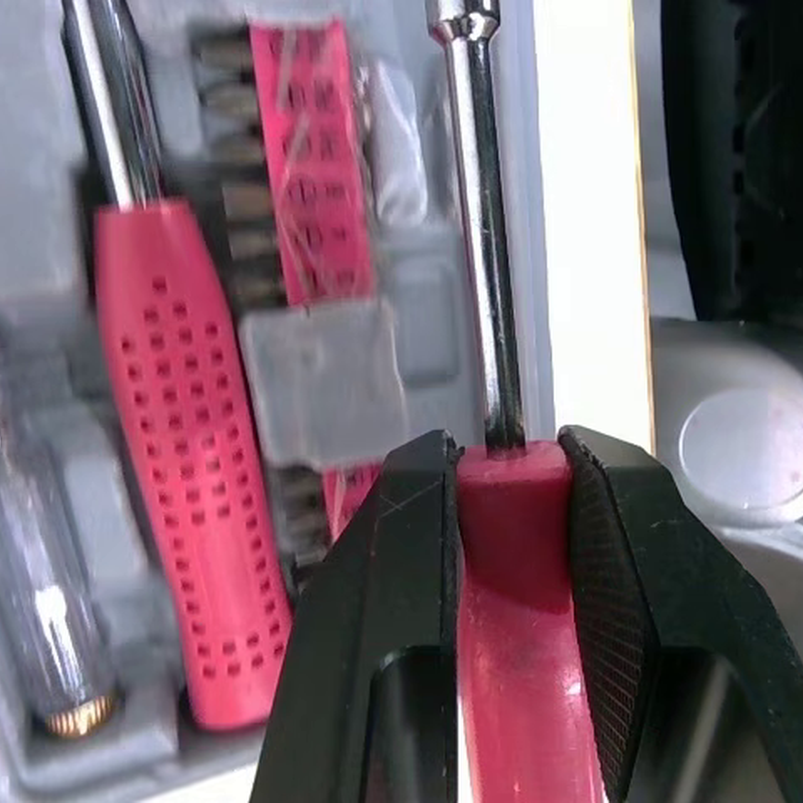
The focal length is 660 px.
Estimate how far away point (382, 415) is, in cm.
12.8
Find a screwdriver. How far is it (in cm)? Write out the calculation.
Position in the image: (176, 377)
Edges: (109, 373), (236, 344)
Size in pixels = √((236 − 109)² + (373 − 344)²) = 130 px
Actual size ≈ 2.2 cm
Depth = focal length × actual size / size in pixels = 660 × 2.2 / 130 = 11.2 cm
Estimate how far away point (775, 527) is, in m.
0.283
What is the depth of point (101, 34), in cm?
10.1
